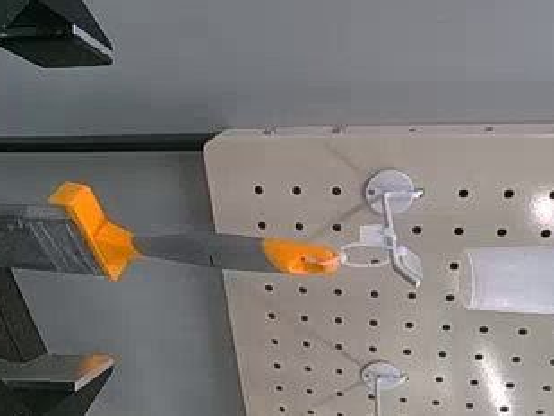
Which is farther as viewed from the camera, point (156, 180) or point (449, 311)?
point (156, 180)

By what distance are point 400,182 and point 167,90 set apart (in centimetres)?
18.7

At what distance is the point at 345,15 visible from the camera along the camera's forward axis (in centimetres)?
25.4

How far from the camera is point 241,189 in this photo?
29.2 cm

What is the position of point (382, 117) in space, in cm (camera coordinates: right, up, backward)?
(7.6, 6.5, -27.5)

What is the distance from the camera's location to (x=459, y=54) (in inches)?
9.73

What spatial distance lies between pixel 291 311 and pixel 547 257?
8.08 inches

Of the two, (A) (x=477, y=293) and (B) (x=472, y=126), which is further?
(B) (x=472, y=126)

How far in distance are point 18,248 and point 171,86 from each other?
151 millimetres

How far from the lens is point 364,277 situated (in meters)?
0.299

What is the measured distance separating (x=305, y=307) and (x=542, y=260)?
0.193 meters

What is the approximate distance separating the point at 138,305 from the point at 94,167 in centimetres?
15.1

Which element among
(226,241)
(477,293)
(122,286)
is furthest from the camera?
(122,286)

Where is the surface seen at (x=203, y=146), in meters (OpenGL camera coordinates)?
(-0.054, 0.046, -0.294)

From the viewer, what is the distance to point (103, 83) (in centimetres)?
31.4

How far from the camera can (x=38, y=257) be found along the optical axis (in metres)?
0.244

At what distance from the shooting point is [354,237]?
287mm

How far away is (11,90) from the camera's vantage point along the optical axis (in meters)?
0.336

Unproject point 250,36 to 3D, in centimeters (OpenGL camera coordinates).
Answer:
(-1.8, 11.9, -27.4)

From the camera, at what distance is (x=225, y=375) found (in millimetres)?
428

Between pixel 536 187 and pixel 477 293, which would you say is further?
pixel 536 187

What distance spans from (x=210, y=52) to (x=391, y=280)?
0.710ft

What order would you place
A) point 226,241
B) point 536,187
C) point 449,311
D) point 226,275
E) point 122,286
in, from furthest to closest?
point 122,286, point 226,275, point 449,311, point 536,187, point 226,241
